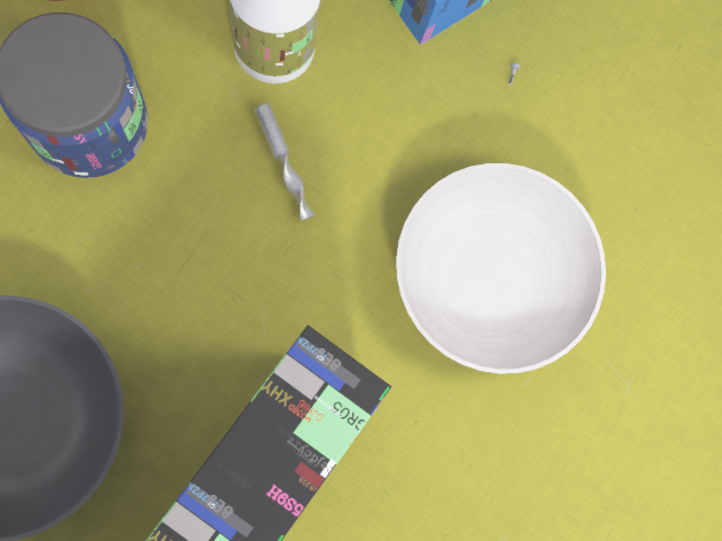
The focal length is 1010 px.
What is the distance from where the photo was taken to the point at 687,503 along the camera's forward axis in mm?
748

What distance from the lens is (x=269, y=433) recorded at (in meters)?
0.55

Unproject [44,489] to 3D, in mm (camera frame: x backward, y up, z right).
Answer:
(-698, -150, -216)

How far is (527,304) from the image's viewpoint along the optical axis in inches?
29.81

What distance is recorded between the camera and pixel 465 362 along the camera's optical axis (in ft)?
2.30

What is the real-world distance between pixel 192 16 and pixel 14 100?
0.600ft

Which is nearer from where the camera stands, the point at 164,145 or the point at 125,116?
the point at 125,116

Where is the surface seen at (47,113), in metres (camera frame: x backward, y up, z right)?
(-0.644, 0.099, -0.197)

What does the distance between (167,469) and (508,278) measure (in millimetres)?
285

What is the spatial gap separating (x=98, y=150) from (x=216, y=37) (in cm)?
14.6

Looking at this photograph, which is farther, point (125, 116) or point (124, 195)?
point (124, 195)

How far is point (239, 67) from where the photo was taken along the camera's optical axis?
77.3 cm

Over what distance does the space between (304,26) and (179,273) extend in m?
0.20

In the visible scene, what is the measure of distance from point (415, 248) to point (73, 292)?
248mm

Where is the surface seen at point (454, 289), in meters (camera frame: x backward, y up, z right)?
(-0.755, -0.014, 0.070)

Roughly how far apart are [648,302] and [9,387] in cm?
47.3

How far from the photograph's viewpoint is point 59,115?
64.4cm

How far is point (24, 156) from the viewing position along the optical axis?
29.41 inches

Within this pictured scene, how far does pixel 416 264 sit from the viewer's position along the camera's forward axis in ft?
2.43

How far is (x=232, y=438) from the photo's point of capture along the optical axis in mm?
543
